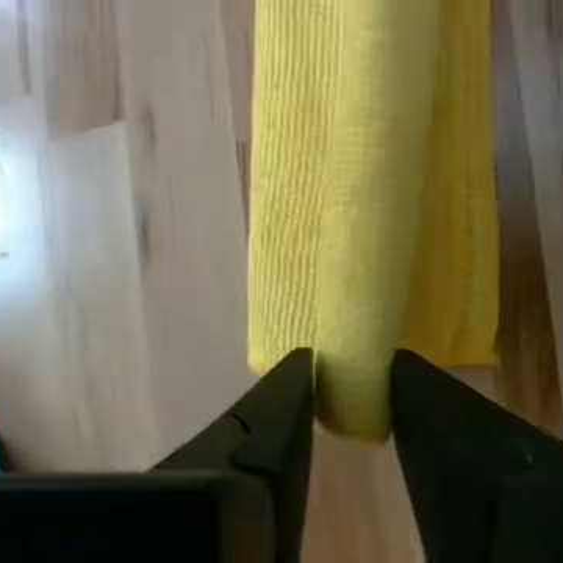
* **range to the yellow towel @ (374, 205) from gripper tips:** 3.6 cm
